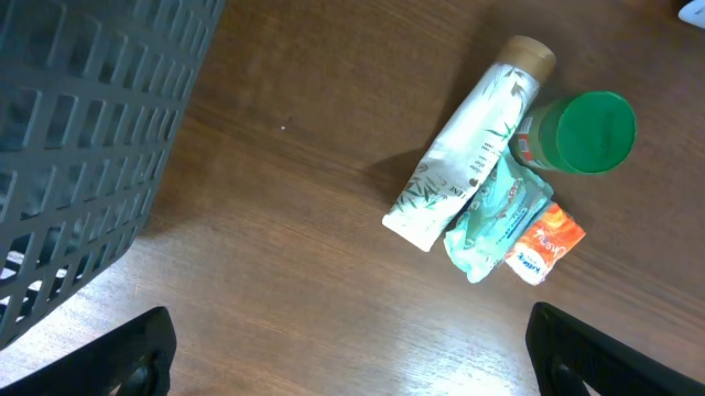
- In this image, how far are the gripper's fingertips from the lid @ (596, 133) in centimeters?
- 28.0 cm
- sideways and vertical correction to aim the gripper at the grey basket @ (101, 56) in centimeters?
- left by 12.1 cm / up by 5.9 cm
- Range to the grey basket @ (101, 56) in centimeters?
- 17.2 cm
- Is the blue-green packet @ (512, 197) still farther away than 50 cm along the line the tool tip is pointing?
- no
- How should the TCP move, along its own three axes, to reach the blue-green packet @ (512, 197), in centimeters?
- right by 14.7 cm / down by 7.1 cm / forward by 22.5 cm
